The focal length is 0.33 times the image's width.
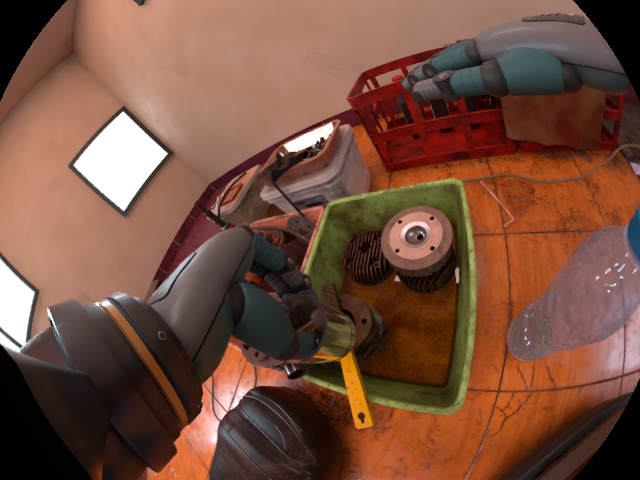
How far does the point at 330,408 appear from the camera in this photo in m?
0.333

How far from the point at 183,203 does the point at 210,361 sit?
214.0 cm

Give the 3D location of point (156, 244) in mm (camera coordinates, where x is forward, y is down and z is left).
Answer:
(1508, 41, 1487)

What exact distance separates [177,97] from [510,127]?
1.785 meters

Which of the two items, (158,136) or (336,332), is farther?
(158,136)

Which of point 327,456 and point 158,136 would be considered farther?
point 158,136

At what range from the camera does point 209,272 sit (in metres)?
0.084

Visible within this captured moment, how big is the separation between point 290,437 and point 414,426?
0.211 m

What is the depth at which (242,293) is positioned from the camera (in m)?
0.093

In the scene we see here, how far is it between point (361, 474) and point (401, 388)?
8.46 inches

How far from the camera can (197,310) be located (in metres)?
0.067

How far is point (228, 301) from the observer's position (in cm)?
8.4

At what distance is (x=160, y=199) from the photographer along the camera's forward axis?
153.6 cm

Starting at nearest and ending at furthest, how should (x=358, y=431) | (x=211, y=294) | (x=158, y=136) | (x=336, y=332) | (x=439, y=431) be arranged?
1. (x=211, y=294)
2. (x=336, y=332)
3. (x=439, y=431)
4. (x=358, y=431)
5. (x=158, y=136)

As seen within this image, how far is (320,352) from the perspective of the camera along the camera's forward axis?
0.134 metres

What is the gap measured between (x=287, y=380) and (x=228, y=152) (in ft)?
5.114

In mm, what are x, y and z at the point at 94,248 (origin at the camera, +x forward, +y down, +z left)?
(1020, 71, 1880)

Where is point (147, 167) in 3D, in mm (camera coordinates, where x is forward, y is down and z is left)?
(1401, -671, 1596)

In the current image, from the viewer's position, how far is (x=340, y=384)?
261 millimetres

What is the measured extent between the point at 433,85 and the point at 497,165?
0.513m

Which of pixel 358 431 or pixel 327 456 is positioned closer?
pixel 327 456

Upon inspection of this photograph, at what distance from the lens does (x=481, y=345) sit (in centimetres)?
25.2

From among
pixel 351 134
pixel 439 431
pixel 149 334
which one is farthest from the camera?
pixel 351 134
